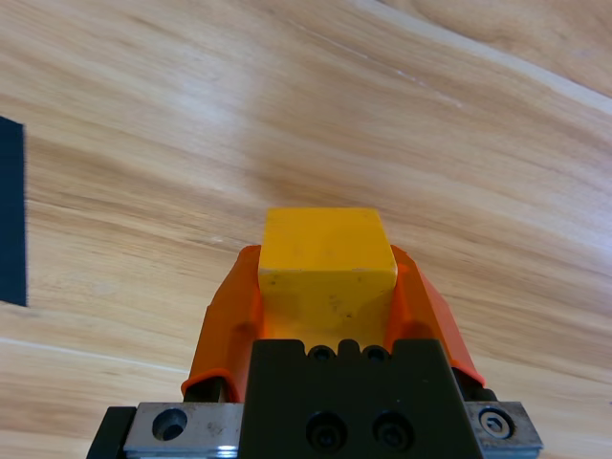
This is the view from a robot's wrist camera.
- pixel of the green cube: can't see any green cube
- point (x=417, y=88) depth (inches): 6.0
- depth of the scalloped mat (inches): scalloped mat not found
- distance between point (x=194, y=52) and point (x=271, y=319) (inches): 4.1
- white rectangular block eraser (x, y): no white rectangular block eraser visible
- the yellow cube distance to camera (inches): 4.4
